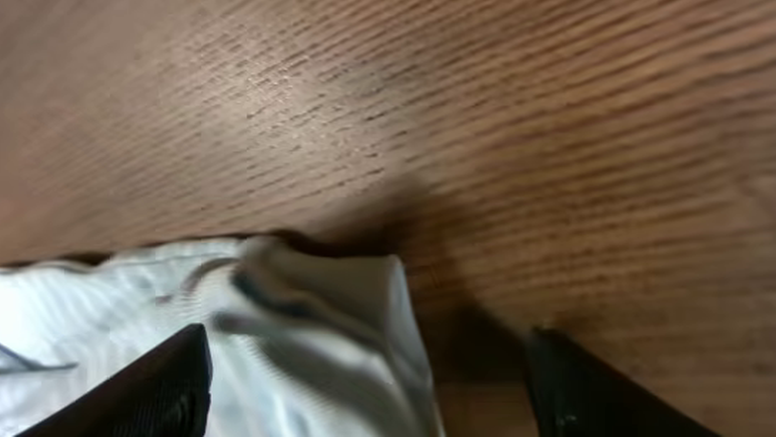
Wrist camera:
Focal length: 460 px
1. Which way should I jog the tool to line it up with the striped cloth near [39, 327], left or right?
left
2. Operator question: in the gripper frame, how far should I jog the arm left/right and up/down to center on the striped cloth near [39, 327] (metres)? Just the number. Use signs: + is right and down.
-0.134, 0.057
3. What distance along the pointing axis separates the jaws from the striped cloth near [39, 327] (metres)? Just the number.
0.066
